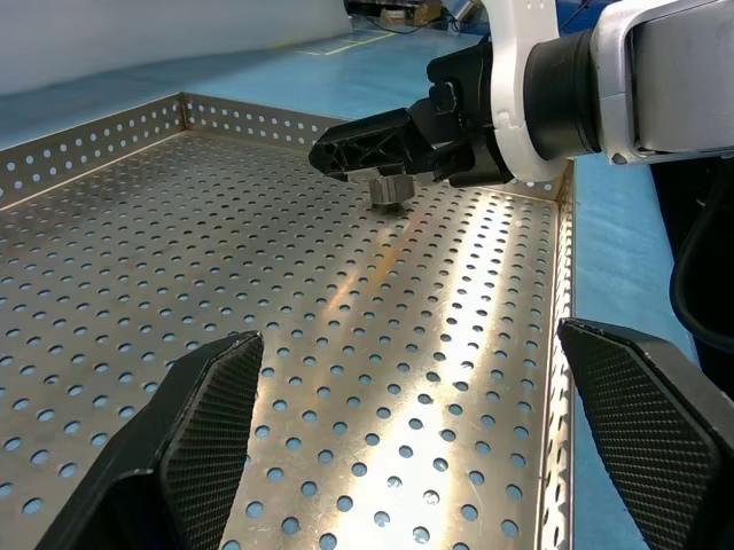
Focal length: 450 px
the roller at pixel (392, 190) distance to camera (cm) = 36.7
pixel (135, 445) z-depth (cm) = 6.2
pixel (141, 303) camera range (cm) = 26.8
